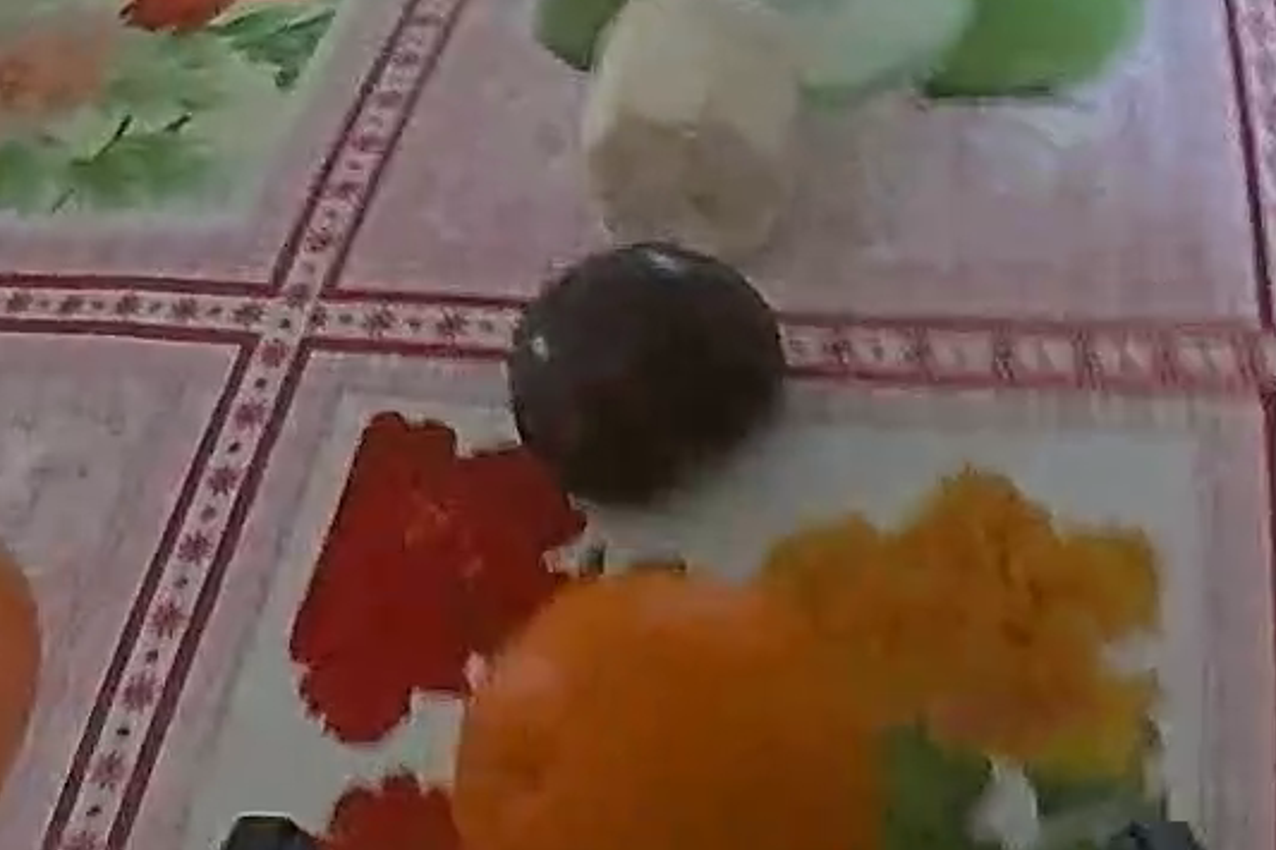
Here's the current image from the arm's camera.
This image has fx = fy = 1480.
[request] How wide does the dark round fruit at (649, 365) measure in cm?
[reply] ~2.8 cm.
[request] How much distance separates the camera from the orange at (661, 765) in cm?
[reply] ~11.0 cm.
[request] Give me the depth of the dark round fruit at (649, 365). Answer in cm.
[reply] ~14.5 cm.
